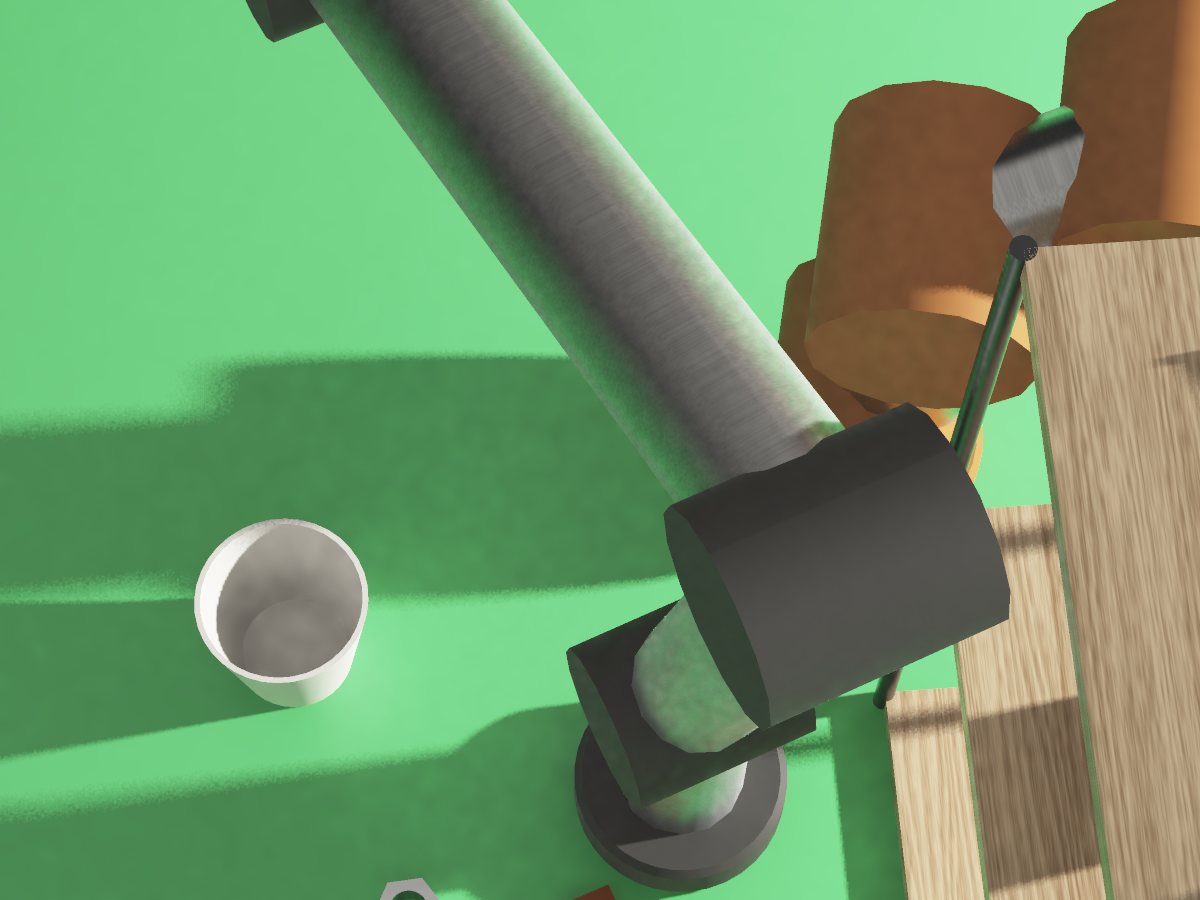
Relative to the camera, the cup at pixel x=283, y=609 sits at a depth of 1.7 m.
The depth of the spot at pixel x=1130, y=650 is 1.1 m.
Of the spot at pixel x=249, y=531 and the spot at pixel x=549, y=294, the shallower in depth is the spot at pixel x=549, y=294.
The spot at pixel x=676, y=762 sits 1.4 m from the camera.
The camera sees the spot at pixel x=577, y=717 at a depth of 1.7 m.
